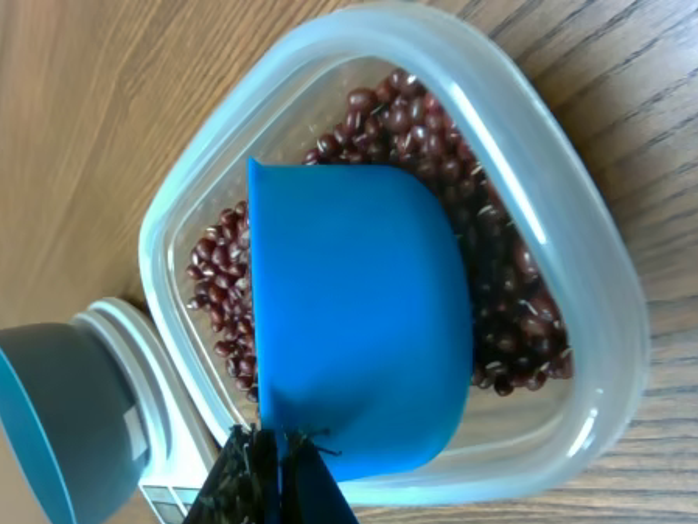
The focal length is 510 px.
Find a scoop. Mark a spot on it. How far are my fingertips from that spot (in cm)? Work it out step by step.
Where the fingertips would meet: pixel (283, 462), depth ≈ 9.5 cm
Scoop: pixel (362, 319), depth ≈ 10.9 cm
Ahead = object depth - fingertip depth = 10.9 - 9.5 = 1.4 cm
Right of the fingertips ≈ 1.7 cm
Down from the fingertips ≈ -2.6 cm
Straight-line distance = sqrt(ahead^2 + right^2 + down^2) = sqrt(1.4^2 + 1.7^2 + (-2.6)^2) = 3.4 cm
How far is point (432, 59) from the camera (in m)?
0.090
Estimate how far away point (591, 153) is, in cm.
14.0
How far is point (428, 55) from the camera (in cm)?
9.0
